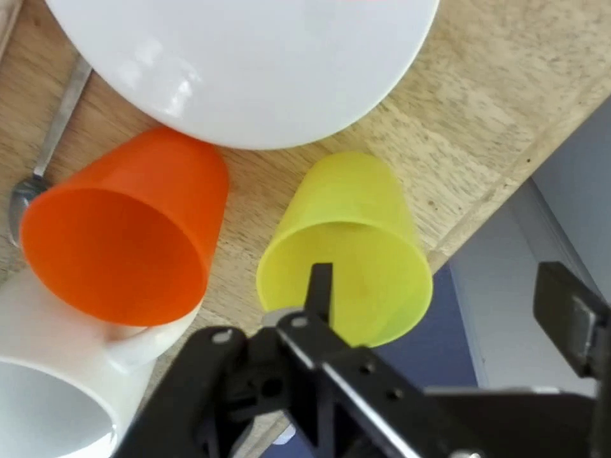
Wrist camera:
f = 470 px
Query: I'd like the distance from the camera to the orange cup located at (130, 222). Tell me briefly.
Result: The depth of the orange cup located at (130, 222) is 10.1in.
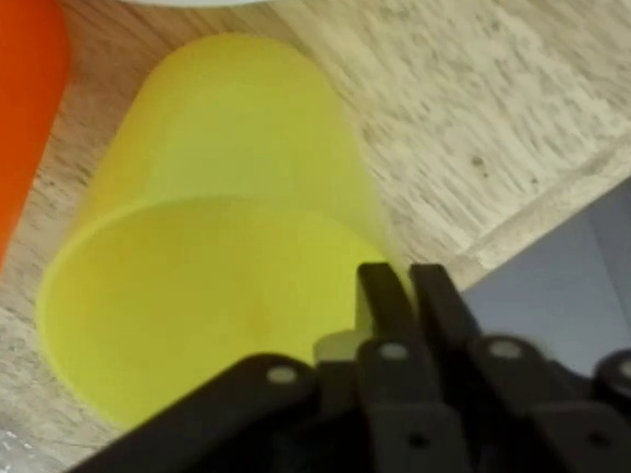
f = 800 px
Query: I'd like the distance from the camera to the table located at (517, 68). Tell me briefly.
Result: The depth of the table located at (517, 68) is 8.3in.
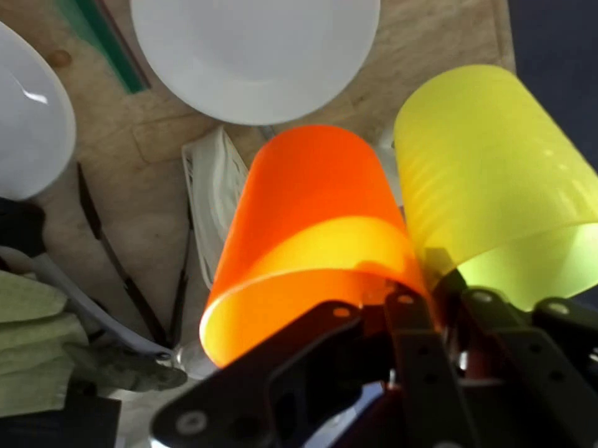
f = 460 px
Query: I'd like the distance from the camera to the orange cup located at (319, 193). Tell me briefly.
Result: The depth of the orange cup located at (319, 193) is 6.3in.
